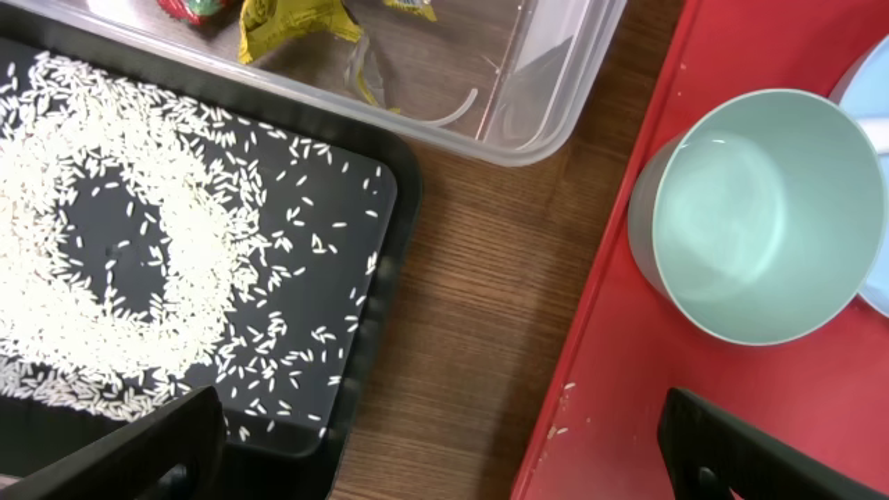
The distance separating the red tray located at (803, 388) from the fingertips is 11.4 in.
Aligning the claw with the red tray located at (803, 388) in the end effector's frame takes 8.7 in to the right and 4.9 in down.
